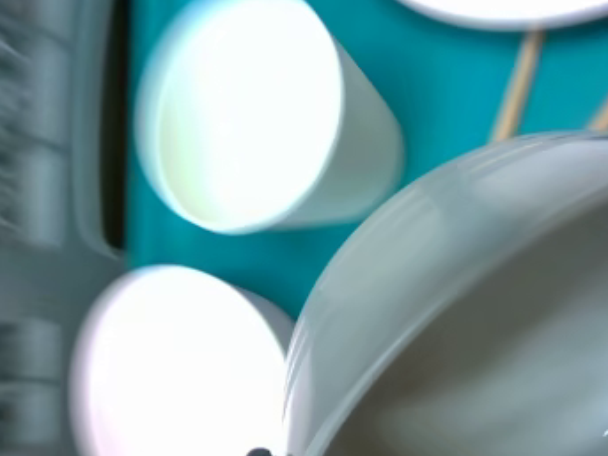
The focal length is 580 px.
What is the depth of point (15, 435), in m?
0.269
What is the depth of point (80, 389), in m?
0.279
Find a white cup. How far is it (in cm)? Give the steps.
Position in the image: (270, 133)
Edges: (165, 199), (346, 54)
Size in pixels = sqrt((346 - 165)^2 + (199 - 54)^2) = 232 px
Physical size: about 7.7 cm
Depth = focal length * physical size / size in pixels = 580 * 7.7 / 232 = 19.2 cm
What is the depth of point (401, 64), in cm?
24.4
